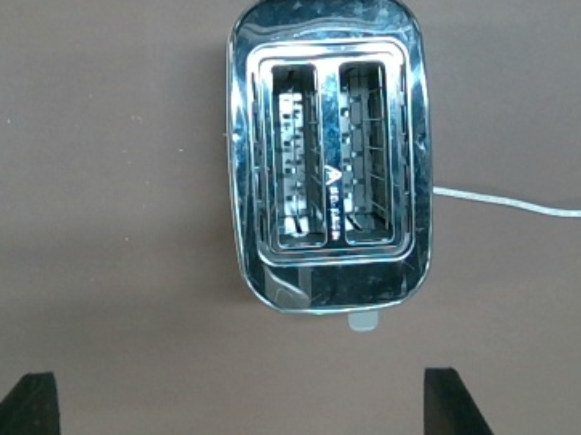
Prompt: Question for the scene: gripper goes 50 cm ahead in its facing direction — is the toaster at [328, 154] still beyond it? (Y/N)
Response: N

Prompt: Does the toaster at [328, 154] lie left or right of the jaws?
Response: right

